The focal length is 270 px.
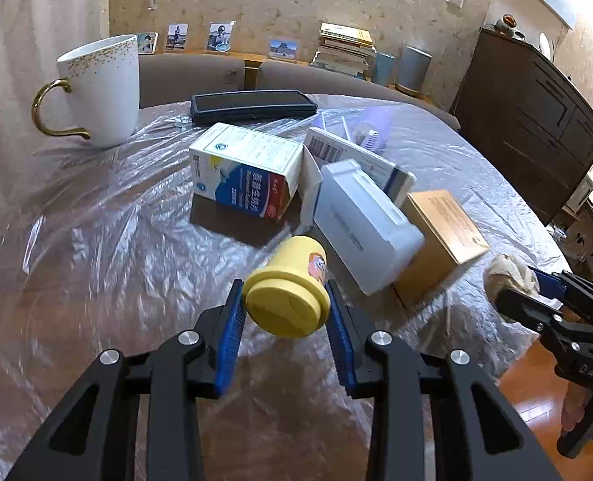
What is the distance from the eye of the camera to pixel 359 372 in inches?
2.75

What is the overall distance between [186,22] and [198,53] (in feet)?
0.750

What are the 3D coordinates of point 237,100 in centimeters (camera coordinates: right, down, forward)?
(-7.1, -17.2, 29.1)

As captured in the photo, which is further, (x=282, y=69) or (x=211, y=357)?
(x=282, y=69)

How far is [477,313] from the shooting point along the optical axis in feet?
0.585

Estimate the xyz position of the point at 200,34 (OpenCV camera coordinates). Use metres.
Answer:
(-0.481, -1.049, 0.989)

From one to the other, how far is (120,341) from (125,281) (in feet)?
0.137

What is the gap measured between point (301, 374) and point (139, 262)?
125 mm

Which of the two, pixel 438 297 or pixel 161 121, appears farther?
pixel 161 121

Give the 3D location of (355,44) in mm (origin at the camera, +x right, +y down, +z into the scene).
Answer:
(272, -853, 917)

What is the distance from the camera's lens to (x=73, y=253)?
0.146 m

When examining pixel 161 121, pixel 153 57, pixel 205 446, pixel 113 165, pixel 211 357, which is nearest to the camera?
pixel 211 357

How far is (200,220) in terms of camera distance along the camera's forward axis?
19.0 centimetres

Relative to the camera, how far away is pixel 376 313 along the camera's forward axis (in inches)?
6.59

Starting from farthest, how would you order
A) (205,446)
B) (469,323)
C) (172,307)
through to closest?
(469,323)
(172,307)
(205,446)

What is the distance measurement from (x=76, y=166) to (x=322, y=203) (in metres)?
0.251

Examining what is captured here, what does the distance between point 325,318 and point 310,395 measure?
0.204 ft

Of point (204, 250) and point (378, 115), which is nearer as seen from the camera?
point (204, 250)

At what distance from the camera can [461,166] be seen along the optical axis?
33.0 cm

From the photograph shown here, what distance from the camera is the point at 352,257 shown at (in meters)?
0.175

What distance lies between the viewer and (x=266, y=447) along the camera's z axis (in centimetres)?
10.6

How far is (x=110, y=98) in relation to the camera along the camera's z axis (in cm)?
18.2

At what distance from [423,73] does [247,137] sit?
1276 mm
